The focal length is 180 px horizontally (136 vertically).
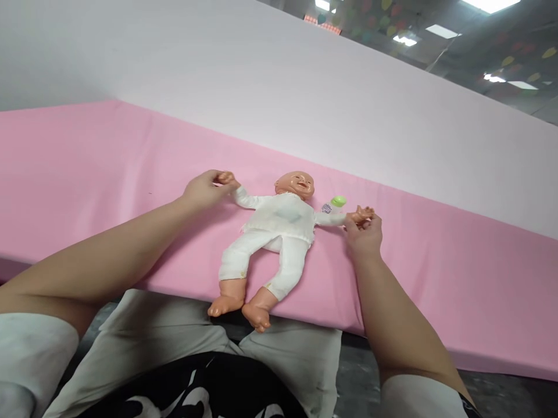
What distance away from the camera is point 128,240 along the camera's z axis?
0.288 m

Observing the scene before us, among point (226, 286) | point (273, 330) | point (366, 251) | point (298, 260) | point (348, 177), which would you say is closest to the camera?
point (226, 286)

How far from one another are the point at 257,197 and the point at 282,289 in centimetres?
31.0

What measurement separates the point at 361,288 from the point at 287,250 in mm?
196

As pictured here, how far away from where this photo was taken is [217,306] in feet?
0.910

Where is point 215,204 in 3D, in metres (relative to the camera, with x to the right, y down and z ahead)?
(-0.133, -0.013, 0.384)

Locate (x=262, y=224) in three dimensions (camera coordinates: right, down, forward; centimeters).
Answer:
(-3.6, 4.7, 40.8)

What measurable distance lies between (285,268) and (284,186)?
27.7 centimetres

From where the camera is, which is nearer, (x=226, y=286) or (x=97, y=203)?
(x=226, y=286)

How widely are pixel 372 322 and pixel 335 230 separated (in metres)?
0.272

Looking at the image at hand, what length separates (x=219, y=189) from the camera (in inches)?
15.42

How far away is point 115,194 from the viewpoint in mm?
436

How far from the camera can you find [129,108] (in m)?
0.786

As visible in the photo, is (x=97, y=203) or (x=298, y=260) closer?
(x=298, y=260)

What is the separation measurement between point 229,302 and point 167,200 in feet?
1.135

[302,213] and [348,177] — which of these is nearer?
[302,213]

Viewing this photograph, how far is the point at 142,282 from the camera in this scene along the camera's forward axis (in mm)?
309

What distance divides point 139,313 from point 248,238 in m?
0.303

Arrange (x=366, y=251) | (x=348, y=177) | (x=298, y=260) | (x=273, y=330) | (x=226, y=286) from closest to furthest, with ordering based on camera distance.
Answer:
(x=226, y=286) → (x=298, y=260) → (x=366, y=251) → (x=273, y=330) → (x=348, y=177)

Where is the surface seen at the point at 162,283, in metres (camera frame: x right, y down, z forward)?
(-0.199, 0.169, 0.316)

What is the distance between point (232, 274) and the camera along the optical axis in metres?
0.313

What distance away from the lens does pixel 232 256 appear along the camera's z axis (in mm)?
329

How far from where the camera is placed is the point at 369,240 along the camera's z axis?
398 millimetres
